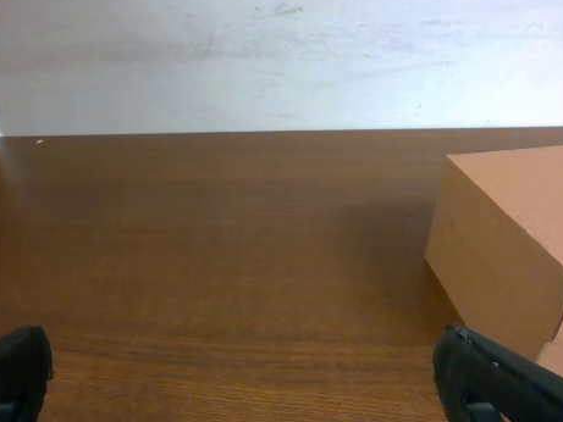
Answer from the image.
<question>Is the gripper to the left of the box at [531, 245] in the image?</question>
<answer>yes</answer>
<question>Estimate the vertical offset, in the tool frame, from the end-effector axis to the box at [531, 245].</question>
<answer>It's 1.6in down in the gripper's frame.</answer>
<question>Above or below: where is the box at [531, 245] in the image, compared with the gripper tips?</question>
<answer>The box at [531, 245] appears above the gripper tips in the image.</answer>
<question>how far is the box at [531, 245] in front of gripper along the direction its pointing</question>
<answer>4.2in ahead.</answer>
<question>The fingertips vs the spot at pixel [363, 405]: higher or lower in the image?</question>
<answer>The fingertips are higher in the image.</answer>
